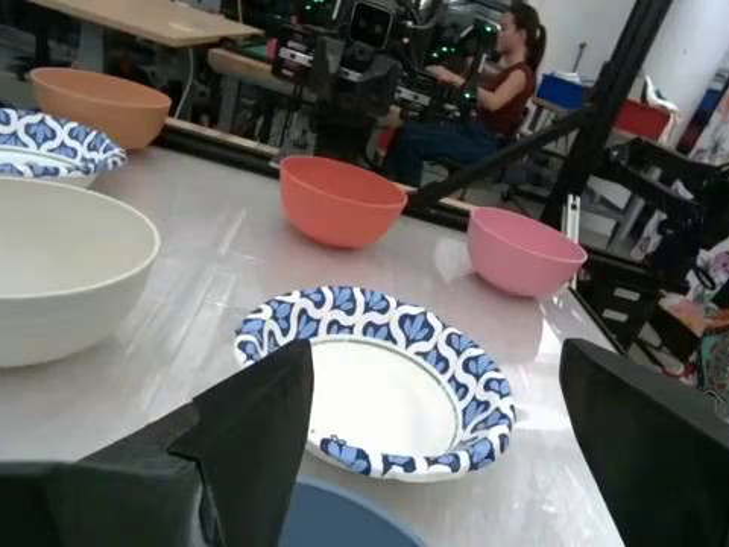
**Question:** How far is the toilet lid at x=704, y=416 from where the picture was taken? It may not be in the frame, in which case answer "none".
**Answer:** none

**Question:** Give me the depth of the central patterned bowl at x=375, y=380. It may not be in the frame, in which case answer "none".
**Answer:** ~346 mm.

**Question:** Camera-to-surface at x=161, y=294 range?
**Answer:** ~388 mm.

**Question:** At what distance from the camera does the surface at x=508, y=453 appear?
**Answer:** ~331 mm.

